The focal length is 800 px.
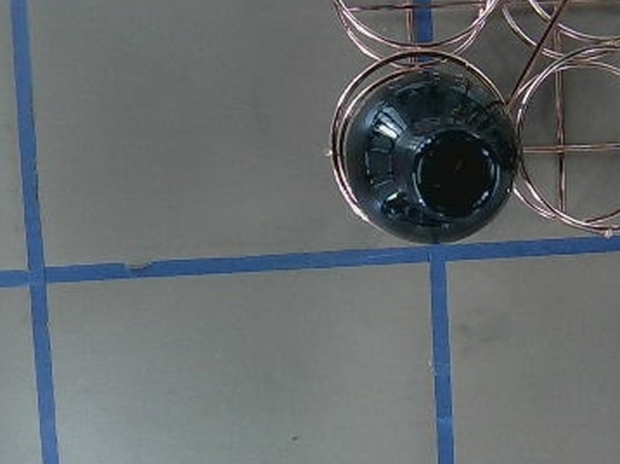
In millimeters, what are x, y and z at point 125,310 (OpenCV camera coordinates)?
(-112, 48, 505)

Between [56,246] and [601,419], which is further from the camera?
[56,246]

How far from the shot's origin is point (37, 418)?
515 millimetres

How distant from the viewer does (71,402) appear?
1.681 feet

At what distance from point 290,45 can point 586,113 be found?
0.183 m

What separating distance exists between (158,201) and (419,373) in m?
0.191

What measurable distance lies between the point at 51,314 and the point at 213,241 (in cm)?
11.0

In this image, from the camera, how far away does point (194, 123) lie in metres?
0.494

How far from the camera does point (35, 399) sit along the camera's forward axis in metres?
0.515

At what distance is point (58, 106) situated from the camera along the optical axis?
503mm

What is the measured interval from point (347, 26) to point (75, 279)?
22.5cm

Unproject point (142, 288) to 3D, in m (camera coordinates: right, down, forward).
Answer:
(-0.101, 0.034, 0.503)

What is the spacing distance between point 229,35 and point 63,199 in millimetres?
142

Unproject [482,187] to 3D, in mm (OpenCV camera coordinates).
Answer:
(49, -13, 226)

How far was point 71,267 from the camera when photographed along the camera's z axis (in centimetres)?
50.8

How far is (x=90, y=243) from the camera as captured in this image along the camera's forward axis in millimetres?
505

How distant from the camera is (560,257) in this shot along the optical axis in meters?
0.473

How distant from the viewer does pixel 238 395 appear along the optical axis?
1.642 feet

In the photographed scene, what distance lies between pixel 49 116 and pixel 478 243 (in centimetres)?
27.1
